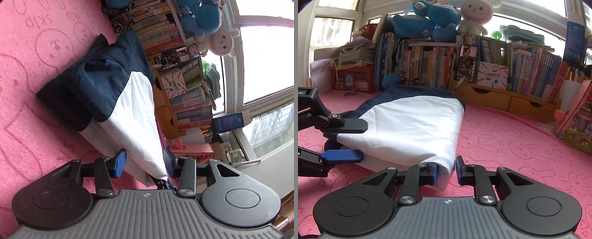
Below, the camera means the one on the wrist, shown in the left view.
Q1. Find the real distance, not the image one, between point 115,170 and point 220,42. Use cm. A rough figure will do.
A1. It's about 70 centimetres.

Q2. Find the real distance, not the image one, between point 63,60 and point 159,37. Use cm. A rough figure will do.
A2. It's about 45 centimetres.

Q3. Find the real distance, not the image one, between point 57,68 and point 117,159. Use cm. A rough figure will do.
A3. It's about 12 centimetres.

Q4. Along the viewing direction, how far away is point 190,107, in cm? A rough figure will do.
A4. The depth is 70 centimetres.

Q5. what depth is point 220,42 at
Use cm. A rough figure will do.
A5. Somewhere near 52 centimetres.

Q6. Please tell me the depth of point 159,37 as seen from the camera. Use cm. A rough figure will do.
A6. Estimated at 47 centimetres.

